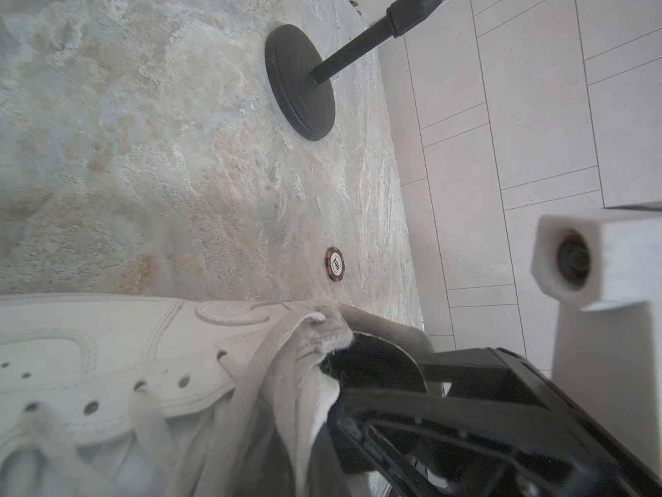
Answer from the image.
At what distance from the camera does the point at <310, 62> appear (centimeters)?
32.9
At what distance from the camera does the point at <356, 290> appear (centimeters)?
37.3
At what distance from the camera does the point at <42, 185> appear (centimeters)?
11.8
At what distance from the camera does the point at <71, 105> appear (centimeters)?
13.3
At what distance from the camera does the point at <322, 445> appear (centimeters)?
7.3
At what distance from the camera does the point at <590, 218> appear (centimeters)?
8.7
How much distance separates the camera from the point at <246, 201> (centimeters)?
22.9
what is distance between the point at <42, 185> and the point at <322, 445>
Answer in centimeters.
16.2
